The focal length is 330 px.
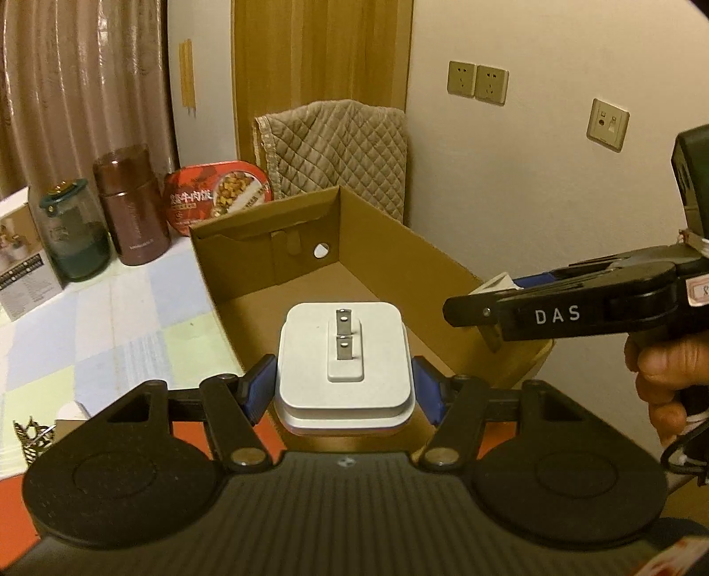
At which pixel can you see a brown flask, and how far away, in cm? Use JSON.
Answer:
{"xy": [133, 208], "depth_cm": 45.2}

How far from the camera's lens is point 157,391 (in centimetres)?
8.3

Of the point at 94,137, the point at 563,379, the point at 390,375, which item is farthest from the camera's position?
the point at 94,137

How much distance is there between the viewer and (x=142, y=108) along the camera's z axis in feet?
3.449

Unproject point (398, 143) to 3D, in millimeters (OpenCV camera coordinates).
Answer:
(134, -364, 808)

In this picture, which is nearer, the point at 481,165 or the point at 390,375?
the point at 390,375

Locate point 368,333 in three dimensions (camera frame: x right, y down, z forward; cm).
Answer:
(0.9, 2.2, 14.3)

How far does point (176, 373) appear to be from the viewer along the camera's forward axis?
0.343 m

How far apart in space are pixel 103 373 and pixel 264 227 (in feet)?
0.944

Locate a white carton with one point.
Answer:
(22, 257)

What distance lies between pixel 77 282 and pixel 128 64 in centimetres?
105.6

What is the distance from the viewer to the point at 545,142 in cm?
59.2

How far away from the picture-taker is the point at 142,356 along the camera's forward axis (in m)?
0.356

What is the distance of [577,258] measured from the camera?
63.1cm

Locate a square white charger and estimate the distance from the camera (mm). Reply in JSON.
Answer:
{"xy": [344, 368], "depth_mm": 129}

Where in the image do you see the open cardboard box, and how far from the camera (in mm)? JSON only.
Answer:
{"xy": [284, 248], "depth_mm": 444}

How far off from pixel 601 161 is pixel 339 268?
58.4cm

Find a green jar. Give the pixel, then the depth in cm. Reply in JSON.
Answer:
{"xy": [75, 231], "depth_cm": 41.4}

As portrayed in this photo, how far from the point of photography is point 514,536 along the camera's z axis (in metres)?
0.036

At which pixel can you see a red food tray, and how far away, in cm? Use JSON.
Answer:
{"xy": [217, 200], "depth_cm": 55.2}

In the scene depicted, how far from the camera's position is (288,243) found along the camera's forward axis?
441mm

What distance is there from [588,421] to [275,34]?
75.0cm

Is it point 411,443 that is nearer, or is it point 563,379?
point 411,443
